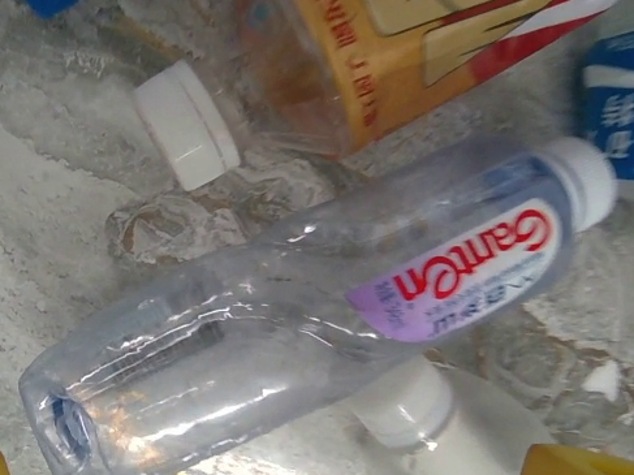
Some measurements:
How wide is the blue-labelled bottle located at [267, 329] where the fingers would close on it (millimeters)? about 52 millimetres
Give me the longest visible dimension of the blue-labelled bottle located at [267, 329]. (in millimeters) about 182 millimetres
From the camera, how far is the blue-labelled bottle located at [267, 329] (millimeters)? about 133 millimetres
